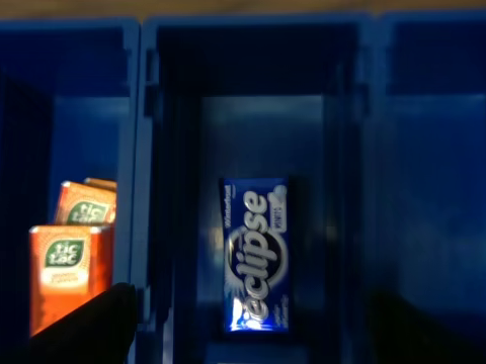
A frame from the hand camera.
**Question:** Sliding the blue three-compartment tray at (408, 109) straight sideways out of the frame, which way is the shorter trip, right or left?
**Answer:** Right

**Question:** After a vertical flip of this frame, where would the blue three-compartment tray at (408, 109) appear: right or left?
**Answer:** Right

